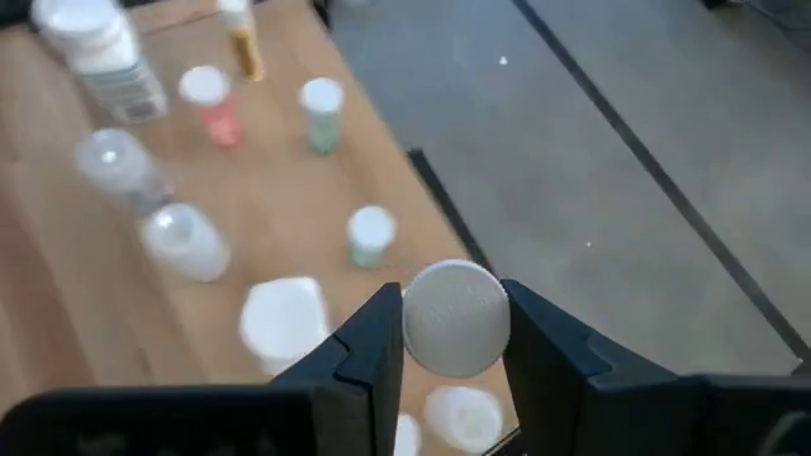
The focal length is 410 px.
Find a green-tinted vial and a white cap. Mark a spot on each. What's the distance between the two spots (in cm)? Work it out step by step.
Green-tinted vial: pixel (369, 237), depth ≈ 24.0 cm
White cap: pixel (463, 416), depth ≈ 21.9 cm
Difference across the image ≈ 10.9 cm
Depth difference = 24.0 − 21.9 = 2.1 cm
Distance = √(difference across the image² + depth difference²) = √(10.9² + 2.1²) = 11.1 cm
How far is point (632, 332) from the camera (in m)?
1.39
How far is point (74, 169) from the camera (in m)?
0.42
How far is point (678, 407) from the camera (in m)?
0.04
